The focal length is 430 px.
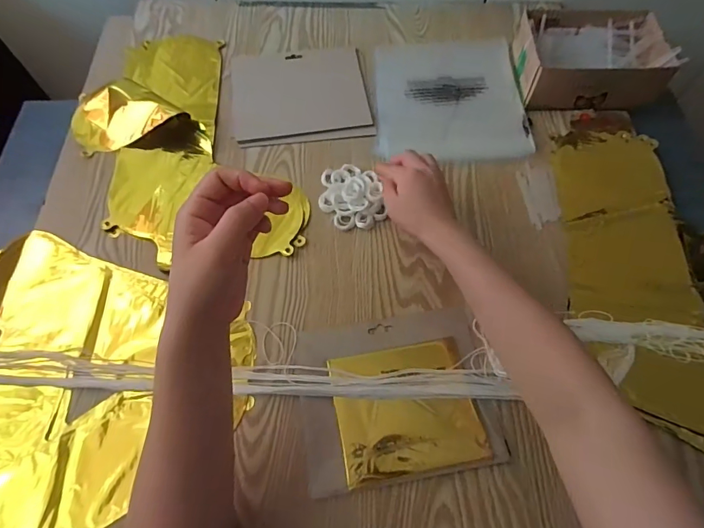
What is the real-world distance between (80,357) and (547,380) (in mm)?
474

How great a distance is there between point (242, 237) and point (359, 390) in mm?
233

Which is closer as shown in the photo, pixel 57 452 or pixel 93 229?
pixel 57 452

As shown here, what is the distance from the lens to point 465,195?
559 mm

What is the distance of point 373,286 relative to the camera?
501 millimetres

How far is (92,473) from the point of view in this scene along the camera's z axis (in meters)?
0.42

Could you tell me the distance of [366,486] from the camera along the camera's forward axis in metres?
0.41

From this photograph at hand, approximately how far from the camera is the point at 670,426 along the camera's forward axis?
1.450 feet

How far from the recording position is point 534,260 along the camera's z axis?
1.681 feet

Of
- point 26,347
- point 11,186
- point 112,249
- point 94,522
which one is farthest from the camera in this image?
point 11,186

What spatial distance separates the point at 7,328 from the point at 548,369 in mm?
563

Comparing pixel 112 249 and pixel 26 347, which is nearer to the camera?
pixel 26 347

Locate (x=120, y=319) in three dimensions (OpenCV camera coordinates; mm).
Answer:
(-265, 64, 489)

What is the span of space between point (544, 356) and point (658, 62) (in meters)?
0.49

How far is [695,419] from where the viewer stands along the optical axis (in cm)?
44.5

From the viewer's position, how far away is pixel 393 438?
0.42 metres

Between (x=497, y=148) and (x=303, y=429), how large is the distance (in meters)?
0.44

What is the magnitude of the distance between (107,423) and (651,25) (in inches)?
34.00

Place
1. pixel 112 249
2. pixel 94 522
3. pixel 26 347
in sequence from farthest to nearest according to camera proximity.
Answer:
1. pixel 112 249
2. pixel 26 347
3. pixel 94 522

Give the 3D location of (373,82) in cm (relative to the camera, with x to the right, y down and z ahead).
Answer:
(3.2, -27.2, 63.7)

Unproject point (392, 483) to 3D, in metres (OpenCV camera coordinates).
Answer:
(0.040, 0.212, 0.411)

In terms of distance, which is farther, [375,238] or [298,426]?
[375,238]

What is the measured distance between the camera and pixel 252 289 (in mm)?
502
